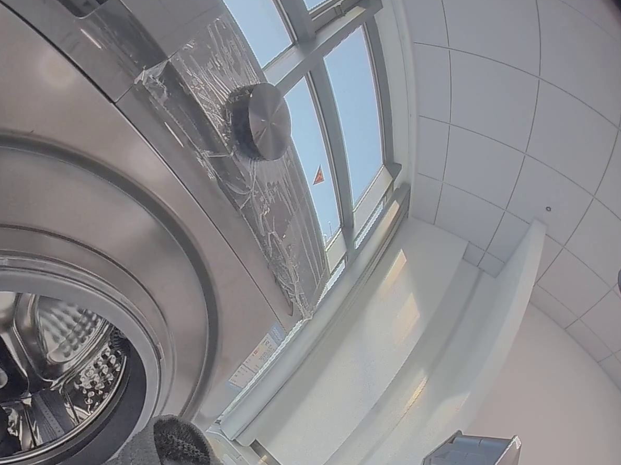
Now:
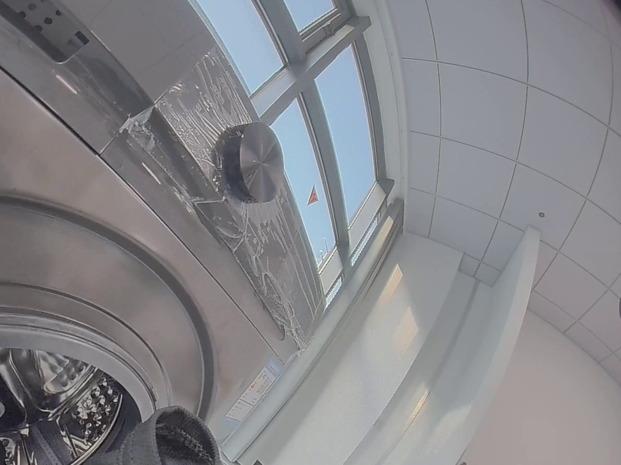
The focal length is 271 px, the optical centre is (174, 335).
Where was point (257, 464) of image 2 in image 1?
[255, 444]
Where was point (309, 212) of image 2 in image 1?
[315, 190]
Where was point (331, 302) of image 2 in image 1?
[334, 284]
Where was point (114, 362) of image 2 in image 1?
[121, 314]
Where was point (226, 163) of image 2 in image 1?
[235, 120]
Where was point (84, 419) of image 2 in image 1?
[86, 388]
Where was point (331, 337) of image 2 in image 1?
[332, 319]
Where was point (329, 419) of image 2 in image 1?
[328, 400]
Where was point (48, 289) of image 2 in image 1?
[59, 235]
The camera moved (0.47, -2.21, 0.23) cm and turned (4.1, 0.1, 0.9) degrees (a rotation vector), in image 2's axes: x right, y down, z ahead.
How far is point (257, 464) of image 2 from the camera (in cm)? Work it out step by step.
In image 1: (255, 444)
Lens distortion: too large to triangulate
Depth: about 220.7 cm
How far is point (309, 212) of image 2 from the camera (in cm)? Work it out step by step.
In image 1: (315, 190)
Lens distortion: too large to triangulate
Depth: about 154.5 cm
